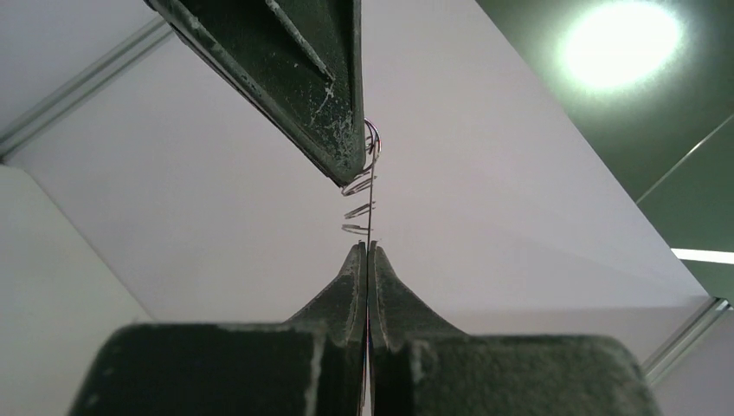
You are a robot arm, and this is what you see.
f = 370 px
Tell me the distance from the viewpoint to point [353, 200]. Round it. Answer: approximately 0.77m
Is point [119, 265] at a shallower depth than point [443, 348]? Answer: no
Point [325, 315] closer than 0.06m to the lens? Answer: no
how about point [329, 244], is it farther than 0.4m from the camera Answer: yes
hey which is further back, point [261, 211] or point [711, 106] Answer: point [711, 106]
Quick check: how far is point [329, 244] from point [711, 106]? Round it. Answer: approximately 1.51m
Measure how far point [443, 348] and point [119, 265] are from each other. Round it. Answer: approximately 0.87m
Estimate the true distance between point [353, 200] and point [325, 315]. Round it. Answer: approximately 0.69m
